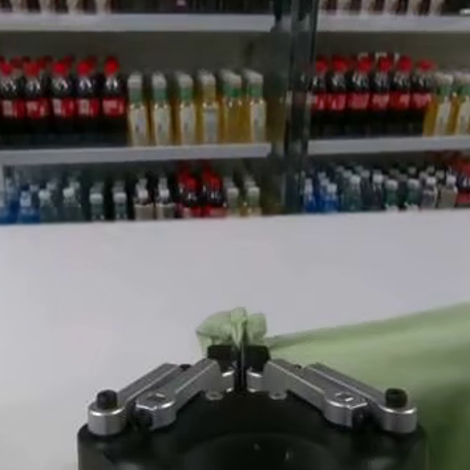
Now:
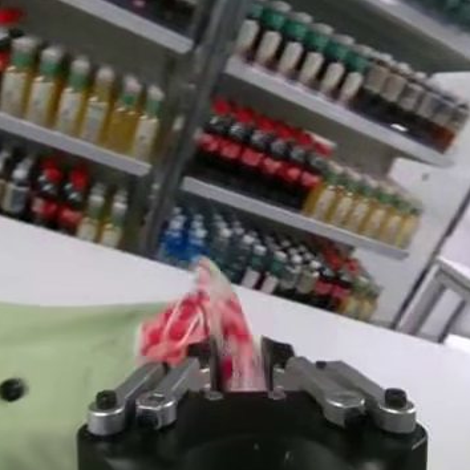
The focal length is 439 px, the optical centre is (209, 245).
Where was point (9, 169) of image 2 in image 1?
[152, 192]
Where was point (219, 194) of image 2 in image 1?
[342, 146]
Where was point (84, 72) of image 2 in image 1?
[189, 84]
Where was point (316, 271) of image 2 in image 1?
[454, 185]
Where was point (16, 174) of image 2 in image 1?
[161, 194]
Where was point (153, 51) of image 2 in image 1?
[230, 40]
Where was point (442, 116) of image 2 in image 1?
out of view
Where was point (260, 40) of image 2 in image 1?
out of view
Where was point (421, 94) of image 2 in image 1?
out of view
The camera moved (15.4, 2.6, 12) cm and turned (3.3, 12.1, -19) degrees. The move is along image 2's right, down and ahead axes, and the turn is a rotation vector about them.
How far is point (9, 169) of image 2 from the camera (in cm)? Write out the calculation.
In image 1: (152, 192)
Lens distortion: small
Without the rotation = (152, 192) rotated by (-3.3, -12.1, 19) degrees = (74, 183)
Parallax in x = 74 - 9 = 65 px
Pixels from centre = 74 - 209 = -135 px
Depth = (focal length * move right - pixels from centre * move ahead) / parallax = (439 * 15.4 - (-135) * 12) / 65 = (6760.6 - (-1620)) / 65 = 8380.6 / 65 = 128.9 cm
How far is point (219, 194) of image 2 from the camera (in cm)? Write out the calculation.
In image 1: (342, 146)
Lens distortion: small
Without the rotation = (342, 146) rotated by (-3.3, -12.1, 19) degrees = (266, 207)
Parallax in x = 266 - 219 = 47 px
Pixels from centre = 266 - 209 = 57 px
Depth = (focal length * move right - pixels from centre * move ahead) / parallax = (439 * 15.4 - 57 * 12) / 47 = (6760.6 - 684) / 47 = 6076.6 / 47 = 129.3 cm
